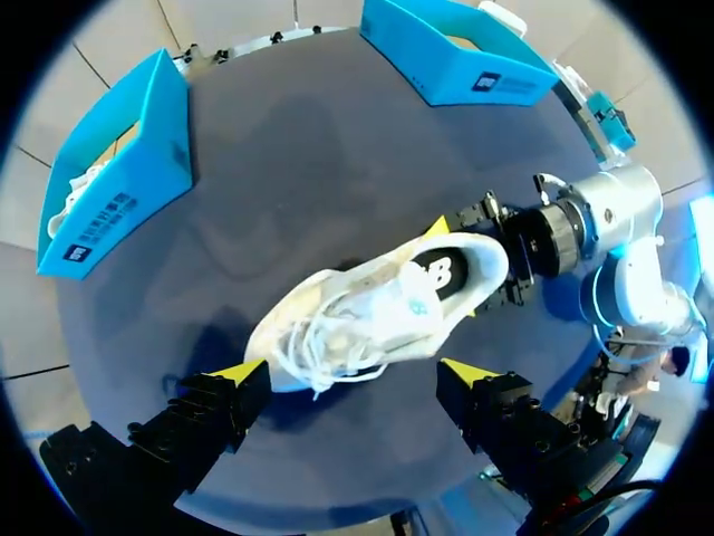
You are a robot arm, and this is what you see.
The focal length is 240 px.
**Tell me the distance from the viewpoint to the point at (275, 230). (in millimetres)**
Somewhere near 282 mm.

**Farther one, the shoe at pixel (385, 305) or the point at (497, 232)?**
The point at (497, 232) is farther.

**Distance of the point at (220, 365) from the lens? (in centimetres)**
About 25.9 cm.

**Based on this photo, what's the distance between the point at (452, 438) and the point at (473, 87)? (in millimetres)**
586 mm

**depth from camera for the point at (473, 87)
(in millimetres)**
I'd estimate 280 mm.

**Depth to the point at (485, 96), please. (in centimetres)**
It's roughly 31.1 cm from the lens.

